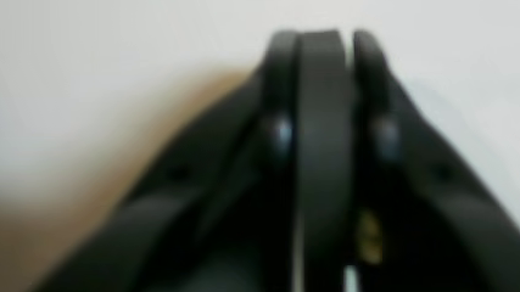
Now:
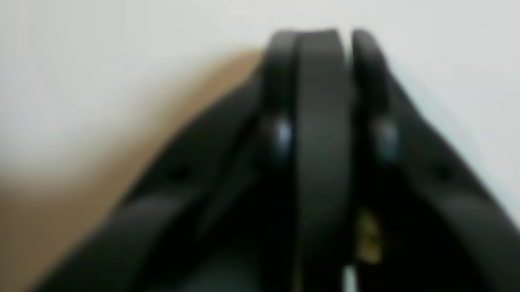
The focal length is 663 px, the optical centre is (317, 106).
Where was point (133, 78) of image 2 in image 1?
[121, 89]
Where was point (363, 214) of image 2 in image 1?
on the gripper
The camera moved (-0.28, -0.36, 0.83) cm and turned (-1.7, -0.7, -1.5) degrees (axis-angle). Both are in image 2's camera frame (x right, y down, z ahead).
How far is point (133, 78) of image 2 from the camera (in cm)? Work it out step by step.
Same point in image 1: (121, 89)
Lens distortion: small
Corrected for the turn = (121, 89) rotated by (1.7, 0.7, 1.5) degrees = (130, 64)
Disparity in y = 64 - 78 = -14 px
Pixels from centre = 64 - 106 = -42 px
Depth = (focal length * move down - pixels from centre * move ahead) / disparity = (663 * (-0.36) - (-42) * 0.83) / (-14) = (-238.68 - (-34.86)) / (-14) = -203.82 / (-14) = 14.6 cm
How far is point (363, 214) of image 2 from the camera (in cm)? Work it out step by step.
Same point in image 1: it moves with the camera, so can't triangulate
Depth by eye: about 10.0 cm
